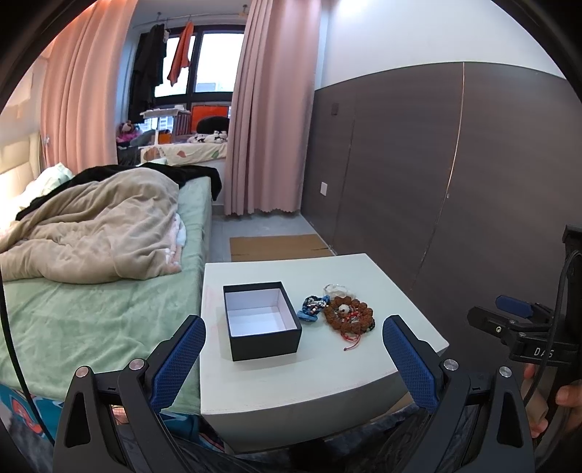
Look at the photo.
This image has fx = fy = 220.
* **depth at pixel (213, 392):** 0.25 meters
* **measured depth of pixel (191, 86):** 1.89 meters
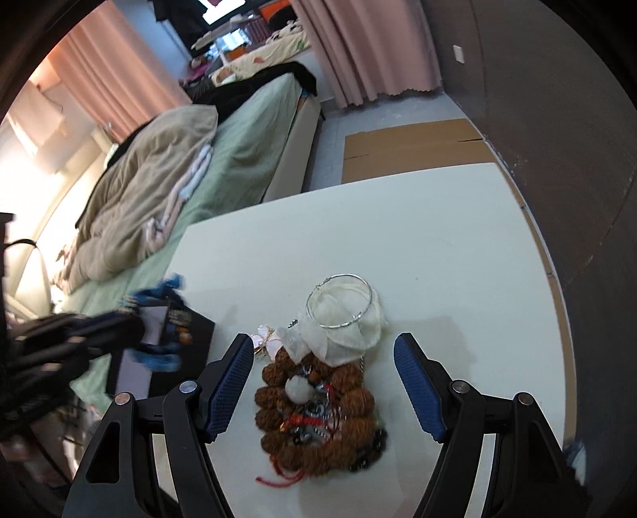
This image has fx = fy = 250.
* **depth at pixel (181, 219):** 0.40 meters
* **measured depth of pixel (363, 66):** 1.02 meters
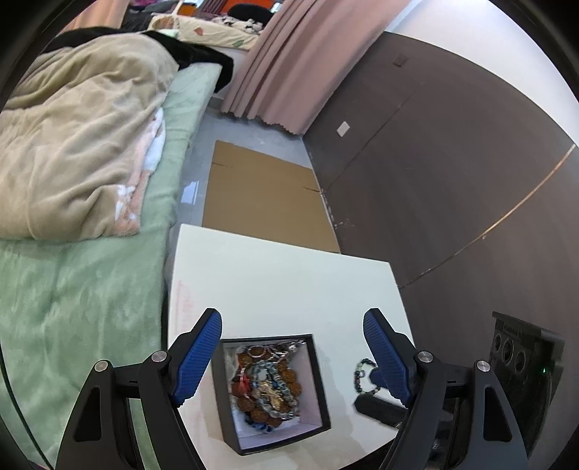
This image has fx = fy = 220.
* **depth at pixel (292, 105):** 1.35 meters
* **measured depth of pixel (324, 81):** 1.17 meters
